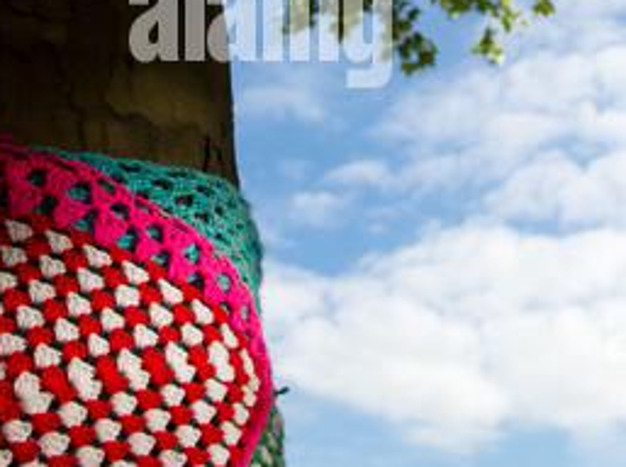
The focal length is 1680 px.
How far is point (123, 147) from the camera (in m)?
1.521
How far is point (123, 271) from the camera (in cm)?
144.6
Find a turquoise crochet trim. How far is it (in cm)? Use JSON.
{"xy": [191, 205], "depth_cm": 150.7}
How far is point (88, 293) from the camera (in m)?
1.427
